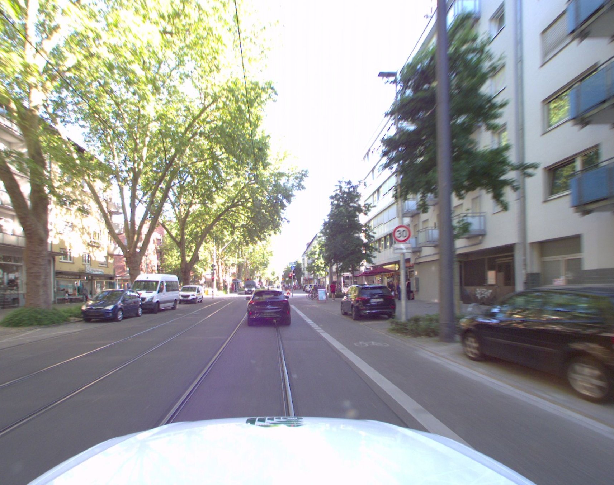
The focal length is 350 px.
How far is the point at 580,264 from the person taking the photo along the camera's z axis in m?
14.2

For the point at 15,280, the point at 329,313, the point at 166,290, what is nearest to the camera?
the point at 329,313

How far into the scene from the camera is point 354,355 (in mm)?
7536

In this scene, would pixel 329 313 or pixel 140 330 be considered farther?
pixel 329 313

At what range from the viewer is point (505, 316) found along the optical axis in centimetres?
629

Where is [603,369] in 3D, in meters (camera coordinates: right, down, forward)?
(3.63, 1.58, 4.59)

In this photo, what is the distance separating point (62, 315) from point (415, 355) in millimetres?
15382

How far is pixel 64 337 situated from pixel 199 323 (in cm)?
491

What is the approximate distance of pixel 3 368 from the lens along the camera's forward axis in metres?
6.28

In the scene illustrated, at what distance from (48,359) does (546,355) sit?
9.65 metres

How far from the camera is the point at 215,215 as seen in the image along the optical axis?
144 ft

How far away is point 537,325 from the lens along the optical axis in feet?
18.1

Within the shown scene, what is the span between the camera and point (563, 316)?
5300 mm

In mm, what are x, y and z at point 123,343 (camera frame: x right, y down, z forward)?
(-5229, 2803, 9039)

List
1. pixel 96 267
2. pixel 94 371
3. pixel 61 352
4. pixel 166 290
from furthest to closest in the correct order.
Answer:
pixel 96 267 → pixel 166 290 → pixel 61 352 → pixel 94 371

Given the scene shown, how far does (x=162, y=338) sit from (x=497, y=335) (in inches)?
339

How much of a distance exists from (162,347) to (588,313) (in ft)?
27.1

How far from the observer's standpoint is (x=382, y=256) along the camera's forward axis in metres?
37.6

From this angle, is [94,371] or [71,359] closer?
[94,371]

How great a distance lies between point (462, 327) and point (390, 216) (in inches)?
1107

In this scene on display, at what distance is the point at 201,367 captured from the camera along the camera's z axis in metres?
6.27

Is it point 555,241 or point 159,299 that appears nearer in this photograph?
point 555,241

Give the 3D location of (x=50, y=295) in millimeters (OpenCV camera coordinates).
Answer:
(-11616, 2322, 14302)
